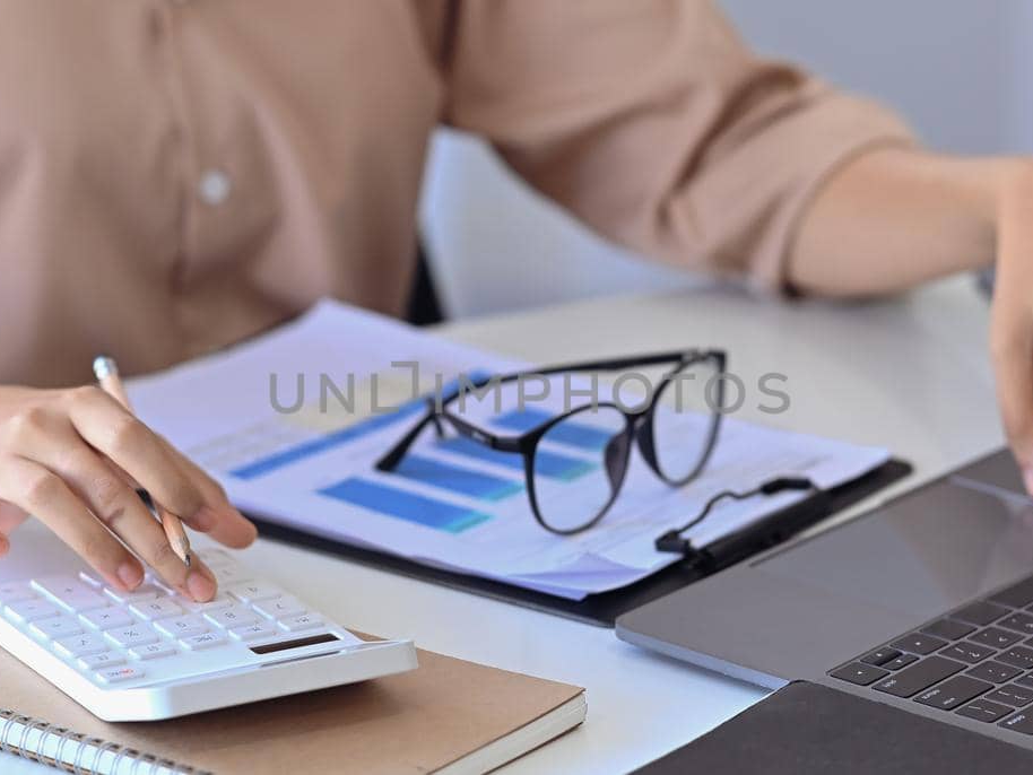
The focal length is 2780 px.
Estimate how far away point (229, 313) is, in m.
1.306
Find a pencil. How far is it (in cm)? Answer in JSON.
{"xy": [161, 513], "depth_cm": 90.3}
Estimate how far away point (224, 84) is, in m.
1.242
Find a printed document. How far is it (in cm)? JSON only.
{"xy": [450, 481], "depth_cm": 102.5}
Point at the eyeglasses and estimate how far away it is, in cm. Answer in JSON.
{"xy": [597, 434], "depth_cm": 107.3}
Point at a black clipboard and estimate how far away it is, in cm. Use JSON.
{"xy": [640, 588], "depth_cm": 93.5}
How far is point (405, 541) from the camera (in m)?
0.969
